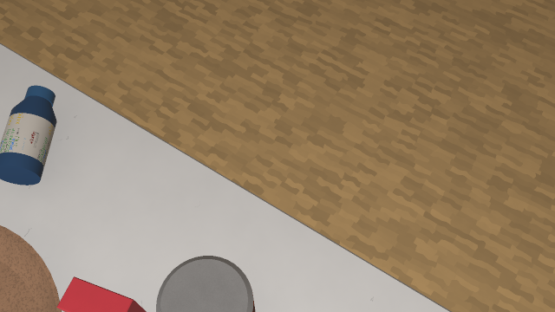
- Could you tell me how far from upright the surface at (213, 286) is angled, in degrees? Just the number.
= 90
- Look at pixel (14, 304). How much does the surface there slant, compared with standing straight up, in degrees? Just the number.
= 90
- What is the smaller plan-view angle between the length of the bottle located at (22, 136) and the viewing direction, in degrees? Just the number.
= 0
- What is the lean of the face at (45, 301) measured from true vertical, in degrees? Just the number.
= 53
